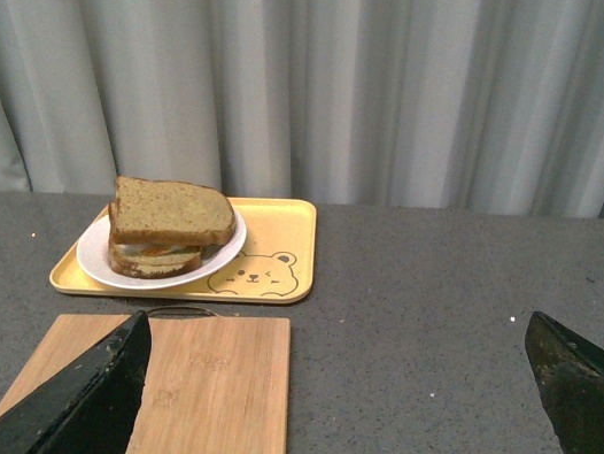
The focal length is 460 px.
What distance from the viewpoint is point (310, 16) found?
622 millimetres

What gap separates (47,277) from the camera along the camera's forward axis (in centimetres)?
55.4

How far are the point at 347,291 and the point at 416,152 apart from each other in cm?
26.8

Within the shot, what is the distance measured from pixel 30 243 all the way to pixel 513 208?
2.306 ft

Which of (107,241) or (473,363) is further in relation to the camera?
(107,241)

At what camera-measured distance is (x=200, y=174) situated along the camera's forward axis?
0.70 metres

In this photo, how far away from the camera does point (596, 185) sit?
0.68 metres

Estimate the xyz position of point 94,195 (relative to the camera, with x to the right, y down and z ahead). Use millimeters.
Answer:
(-336, -50, 732)

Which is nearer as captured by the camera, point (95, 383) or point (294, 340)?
point (95, 383)

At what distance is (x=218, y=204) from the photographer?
551 mm

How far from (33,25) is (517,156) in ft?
2.23

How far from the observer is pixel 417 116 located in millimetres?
663

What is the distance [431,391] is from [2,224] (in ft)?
2.05

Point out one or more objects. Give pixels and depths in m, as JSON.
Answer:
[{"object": "plate", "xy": [97, 262], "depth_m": 0.526}]

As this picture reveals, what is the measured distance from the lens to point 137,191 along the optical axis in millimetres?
531

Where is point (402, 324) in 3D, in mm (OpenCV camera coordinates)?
(106, 103, 488)

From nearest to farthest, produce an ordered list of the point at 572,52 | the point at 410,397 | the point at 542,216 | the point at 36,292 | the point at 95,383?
the point at 95,383
the point at 410,397
the point at 36,292
the point at 572,52
the point at 542,216

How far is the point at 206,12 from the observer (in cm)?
60.0
